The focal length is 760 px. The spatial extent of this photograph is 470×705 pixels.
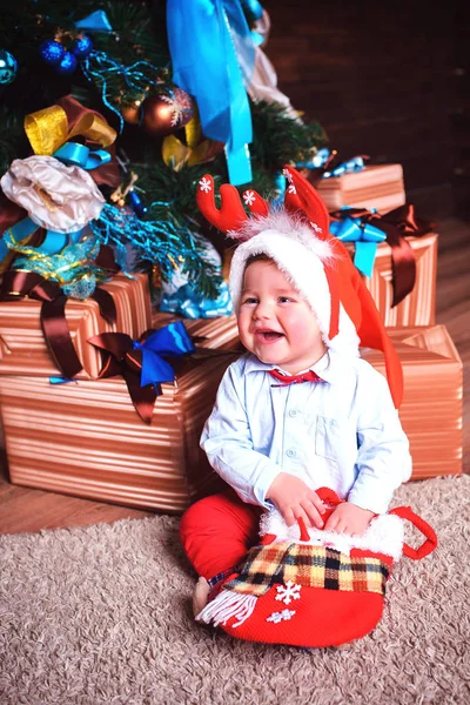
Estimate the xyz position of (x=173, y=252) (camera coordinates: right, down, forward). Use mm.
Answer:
(-117, -191, 1452)

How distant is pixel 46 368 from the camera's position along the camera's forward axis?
1.41m

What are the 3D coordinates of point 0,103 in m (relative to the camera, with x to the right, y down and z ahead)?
(-0.46, -0.49, 1.49)

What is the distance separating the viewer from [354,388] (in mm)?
1140

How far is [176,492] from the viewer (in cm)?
136

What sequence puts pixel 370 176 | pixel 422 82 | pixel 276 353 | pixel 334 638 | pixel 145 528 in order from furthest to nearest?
pixel 422 82 → pixel 370 176 → pixel 145 528 → pixel 276 353 → pixel 334 638

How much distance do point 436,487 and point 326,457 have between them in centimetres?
34

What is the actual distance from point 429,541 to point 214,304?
0.73 m

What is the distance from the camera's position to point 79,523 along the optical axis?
1.38 m

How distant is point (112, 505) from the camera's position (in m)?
1.44

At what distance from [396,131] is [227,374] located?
2.32m

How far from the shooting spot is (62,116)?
4.26 ft

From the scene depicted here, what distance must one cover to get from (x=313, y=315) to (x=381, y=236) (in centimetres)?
61

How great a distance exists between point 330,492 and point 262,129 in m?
0.90

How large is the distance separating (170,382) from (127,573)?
0.33m

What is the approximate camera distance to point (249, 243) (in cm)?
112

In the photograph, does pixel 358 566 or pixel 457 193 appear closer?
pixel 358 566

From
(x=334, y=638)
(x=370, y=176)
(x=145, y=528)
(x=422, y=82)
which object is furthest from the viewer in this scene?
(x=422, y=82)

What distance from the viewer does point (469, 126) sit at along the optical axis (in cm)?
337

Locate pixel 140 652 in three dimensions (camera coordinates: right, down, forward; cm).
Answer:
(-13, 40, 102)

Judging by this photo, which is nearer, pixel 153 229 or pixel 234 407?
pixel 234 407

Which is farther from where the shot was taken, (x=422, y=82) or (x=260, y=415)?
(x=422, y=82)

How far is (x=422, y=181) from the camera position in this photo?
339cm
